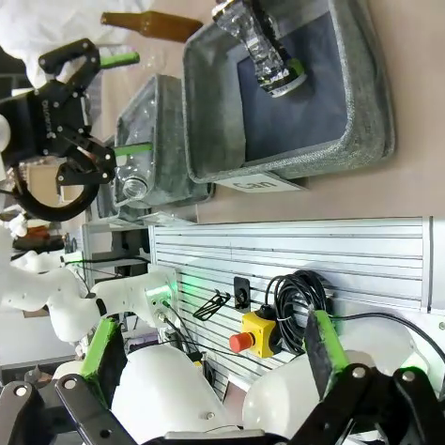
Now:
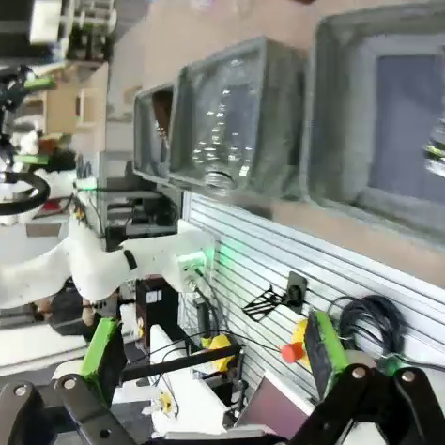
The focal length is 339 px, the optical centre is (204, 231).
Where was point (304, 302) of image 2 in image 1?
[251, 301]
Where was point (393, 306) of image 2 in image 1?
[318, 275]
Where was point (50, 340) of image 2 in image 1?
hidden
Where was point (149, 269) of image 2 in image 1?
[121, 310]
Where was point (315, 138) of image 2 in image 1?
[194, 133]
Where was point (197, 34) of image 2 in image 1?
[134, 94]
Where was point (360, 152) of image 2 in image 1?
[235, 138]
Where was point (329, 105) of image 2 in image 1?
[204, 109]
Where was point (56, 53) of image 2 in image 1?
hidden
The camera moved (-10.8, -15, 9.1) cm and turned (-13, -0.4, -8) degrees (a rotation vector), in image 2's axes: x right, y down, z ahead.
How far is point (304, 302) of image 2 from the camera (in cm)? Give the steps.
Match in image 1: (251, 301)
Lens distortion: too large to triangulate
Depth by eye: about 68.6 cm
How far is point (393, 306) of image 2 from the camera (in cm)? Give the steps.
Match in image 1: (318, 275)
Lens distortion: too large to triangulate
Depth by eye: about 49.0 cm
